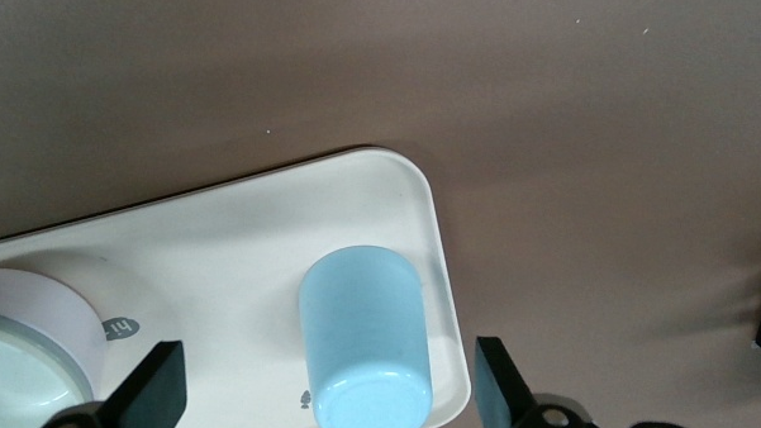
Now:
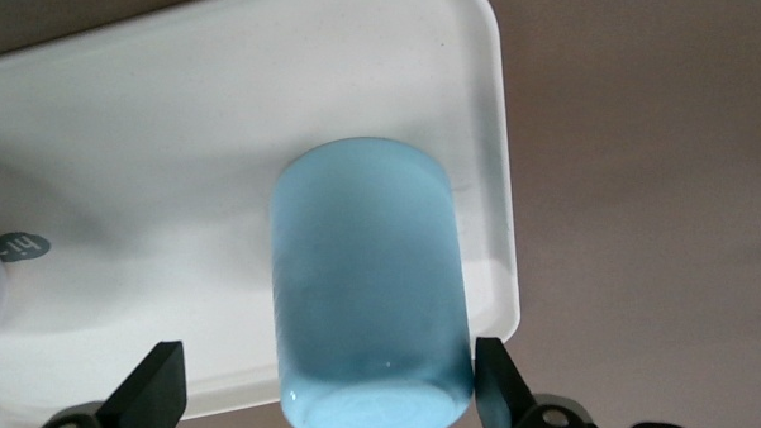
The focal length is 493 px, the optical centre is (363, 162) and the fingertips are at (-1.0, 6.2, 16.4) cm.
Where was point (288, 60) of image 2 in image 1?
[310, 204]
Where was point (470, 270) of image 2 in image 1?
[432, 345]
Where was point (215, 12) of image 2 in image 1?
[268, 179]
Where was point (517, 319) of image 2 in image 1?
[468, 392]
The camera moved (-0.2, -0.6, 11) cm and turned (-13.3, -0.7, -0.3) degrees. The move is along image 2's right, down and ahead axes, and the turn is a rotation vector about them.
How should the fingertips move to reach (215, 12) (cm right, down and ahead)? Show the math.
In image 1: (268, 179)
Lens distortion: small
With the camera's turn undone = (268, 179) rotated by (13.3, 0.7, 0.3) degrees = (273, 63)
Disparity in x = 273 - 215 = 58 px
Pixels from centre = 273 - 363 = -90 px
Depth = (focal length · move right - pixels from centre · move ahead) / disparity = (493 · (-0.2) - (-90) · 11) / 58 = (-98.6 - (-990)) / 58 = 891.4 / 58 = 15.4 cm
Right of the camera = (x - centre x) · depth / focal length = (215 - 363) · 15.4 / 493 = -4.6 cm
Down from the camera = (y - centre y) · depth / focal length = (12 - 162) · 15.4 / 493 = -4.7 cm
From the fingertips = (right, down, depth) - fingertips = (-4.6, -4.7, 15.4) - (-1.0, 6.2, 16.4) = (-3.6, -10.9, -1.0) cm
Would the fingertips close on that exact spot? no
